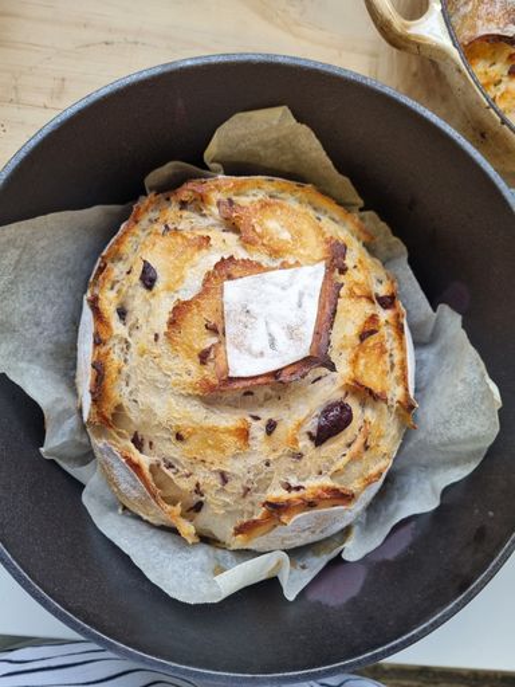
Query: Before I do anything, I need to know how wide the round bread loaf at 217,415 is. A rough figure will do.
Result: 18cm
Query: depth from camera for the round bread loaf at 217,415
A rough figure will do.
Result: 77cm
